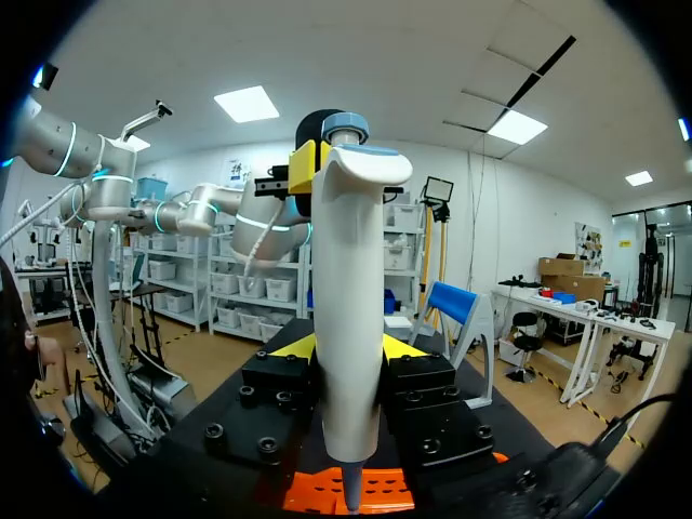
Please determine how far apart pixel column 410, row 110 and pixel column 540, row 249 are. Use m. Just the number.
2.77

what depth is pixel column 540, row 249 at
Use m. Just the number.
2.62

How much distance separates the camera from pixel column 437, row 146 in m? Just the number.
2.72

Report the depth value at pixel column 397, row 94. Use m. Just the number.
1.79

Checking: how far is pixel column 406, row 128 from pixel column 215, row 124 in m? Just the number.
2.43

